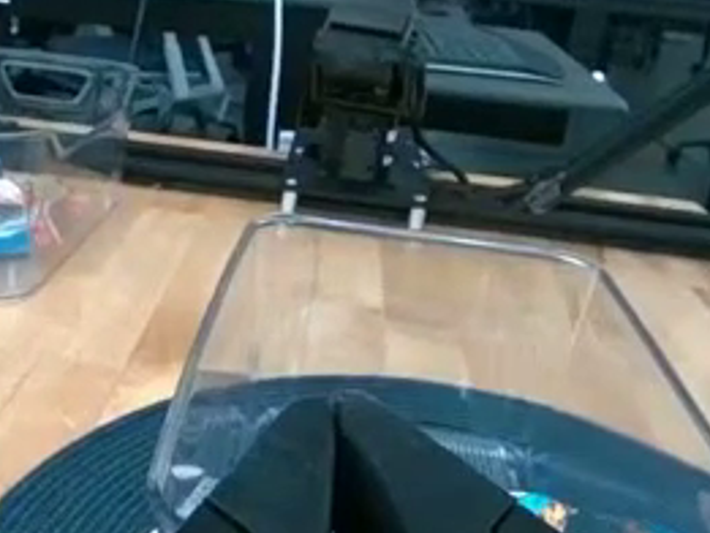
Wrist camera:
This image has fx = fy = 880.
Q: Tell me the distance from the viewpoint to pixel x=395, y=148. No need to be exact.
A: The depth is 80 centimeters.
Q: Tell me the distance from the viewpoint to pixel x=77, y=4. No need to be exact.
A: The depth is 102 centimeters.
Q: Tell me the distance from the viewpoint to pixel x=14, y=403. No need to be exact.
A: The depth is 41 centimeters.
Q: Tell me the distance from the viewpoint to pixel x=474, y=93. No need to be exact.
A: The depth is 105 centimeters.
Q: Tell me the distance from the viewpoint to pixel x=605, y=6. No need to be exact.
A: The depth is 352 centimeters.
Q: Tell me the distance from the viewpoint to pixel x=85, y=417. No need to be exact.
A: The depth is 41 centimeters.
